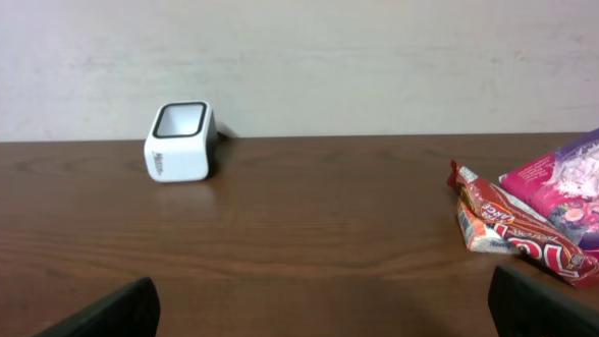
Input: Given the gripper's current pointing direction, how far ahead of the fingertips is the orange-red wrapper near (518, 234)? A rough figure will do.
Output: ~20 centimeters
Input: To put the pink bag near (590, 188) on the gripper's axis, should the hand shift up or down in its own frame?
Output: down
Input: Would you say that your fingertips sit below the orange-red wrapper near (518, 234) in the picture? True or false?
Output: true
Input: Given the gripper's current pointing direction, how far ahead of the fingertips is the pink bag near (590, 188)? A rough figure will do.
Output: ~22 centimeters
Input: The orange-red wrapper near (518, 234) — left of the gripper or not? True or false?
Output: false
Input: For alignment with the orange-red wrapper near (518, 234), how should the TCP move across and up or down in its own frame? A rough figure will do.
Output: right by 20 centimeters, down by 11 centimeters
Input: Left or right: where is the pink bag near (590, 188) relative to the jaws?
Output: right
